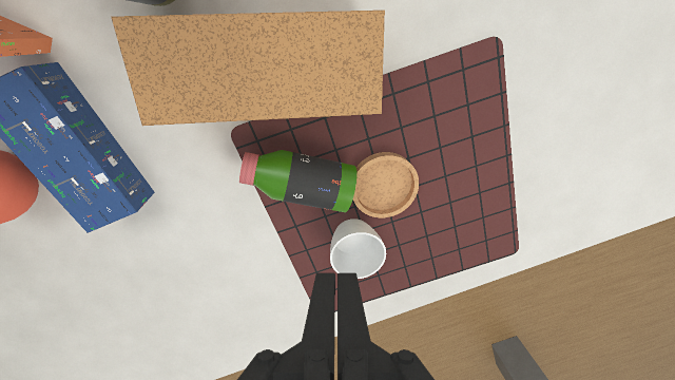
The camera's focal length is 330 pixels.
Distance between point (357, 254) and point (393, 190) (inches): 3.5
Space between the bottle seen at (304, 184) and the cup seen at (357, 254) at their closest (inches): 0.8
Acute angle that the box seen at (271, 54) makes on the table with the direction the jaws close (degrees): 2
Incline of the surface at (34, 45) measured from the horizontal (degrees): 90
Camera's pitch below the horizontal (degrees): 64
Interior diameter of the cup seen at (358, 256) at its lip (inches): 2.2
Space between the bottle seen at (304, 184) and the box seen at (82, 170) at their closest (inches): 3.7
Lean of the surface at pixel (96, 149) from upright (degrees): 0
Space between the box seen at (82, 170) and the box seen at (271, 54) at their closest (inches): 2.9
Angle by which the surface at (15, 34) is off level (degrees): 90
